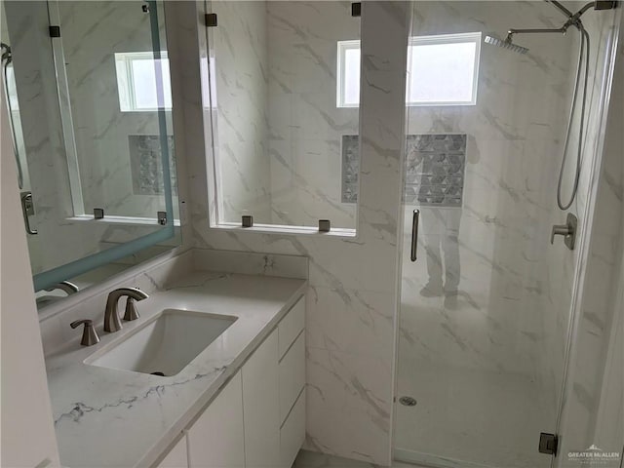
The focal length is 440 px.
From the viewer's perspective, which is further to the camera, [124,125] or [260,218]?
[260,218]

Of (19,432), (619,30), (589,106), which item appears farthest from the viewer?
(589,106)

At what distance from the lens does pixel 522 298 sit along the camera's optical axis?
90.4 inches

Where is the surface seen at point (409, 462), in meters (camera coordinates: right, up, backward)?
(0.46, -1.08, -2.09)

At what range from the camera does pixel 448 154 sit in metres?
2.12

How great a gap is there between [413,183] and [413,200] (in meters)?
0.08

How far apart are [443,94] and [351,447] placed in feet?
5.64

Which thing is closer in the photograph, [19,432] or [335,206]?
[19,432]

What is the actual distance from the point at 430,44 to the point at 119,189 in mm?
1488

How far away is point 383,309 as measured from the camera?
6.18 ft

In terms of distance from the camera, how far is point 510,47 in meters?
2.04

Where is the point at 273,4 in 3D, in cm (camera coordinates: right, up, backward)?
(-23, 135, -259)

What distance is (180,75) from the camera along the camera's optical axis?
6.16 ft

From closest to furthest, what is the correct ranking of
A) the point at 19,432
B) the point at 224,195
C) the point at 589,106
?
the point at 19,432, the point at 589,106, the point at 224,195

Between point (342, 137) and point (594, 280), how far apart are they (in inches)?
56.5

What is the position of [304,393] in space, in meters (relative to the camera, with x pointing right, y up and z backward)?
(-0.03, -0.74, -2.06)

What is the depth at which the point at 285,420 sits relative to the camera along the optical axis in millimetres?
1795

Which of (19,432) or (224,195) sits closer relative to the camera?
(19,432)

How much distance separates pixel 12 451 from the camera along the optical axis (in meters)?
0.55

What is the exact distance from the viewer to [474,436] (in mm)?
2164

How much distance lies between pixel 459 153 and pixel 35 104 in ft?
5.70

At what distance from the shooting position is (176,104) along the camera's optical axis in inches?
73.8

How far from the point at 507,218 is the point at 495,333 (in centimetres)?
61
